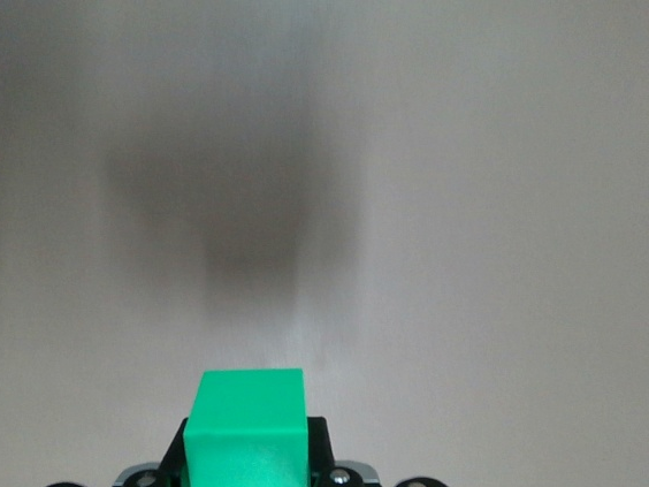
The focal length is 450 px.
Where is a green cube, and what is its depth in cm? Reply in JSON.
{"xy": [246, 434], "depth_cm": 12.5}
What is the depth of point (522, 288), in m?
0.259
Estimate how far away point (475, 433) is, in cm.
26.9
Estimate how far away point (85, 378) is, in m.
0.260
